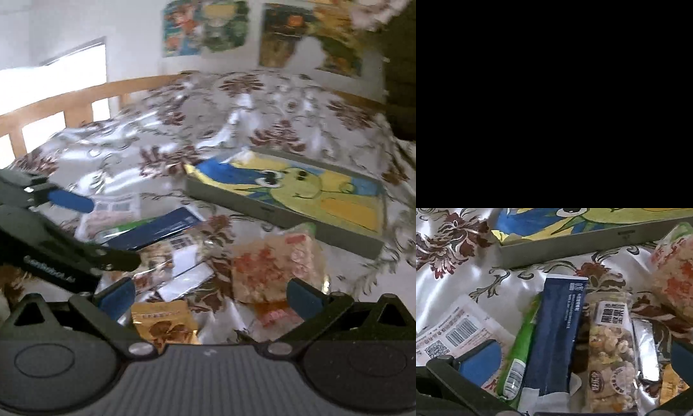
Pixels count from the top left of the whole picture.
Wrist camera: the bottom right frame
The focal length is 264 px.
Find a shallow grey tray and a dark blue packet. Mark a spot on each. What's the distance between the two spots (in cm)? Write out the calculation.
Shallow grey tray: pixel (617, 243), depth: about 34.4 cm
Dark blue packet: pixel (554, 330), depth: about 22.6 cm
Difference across the image: about 11.5 cm
Depth difference = 34.4 - 22.6 = 11.8 cm
Distance = sqrt(difference across the image^2 + depth difference^2) = sqrt(11.5^2 + 11.8^2) = 16.5 cm
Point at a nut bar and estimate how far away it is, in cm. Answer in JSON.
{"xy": [610, 352], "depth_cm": 19.8}
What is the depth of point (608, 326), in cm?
21.8
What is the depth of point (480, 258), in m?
0.342
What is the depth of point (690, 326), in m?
0.247
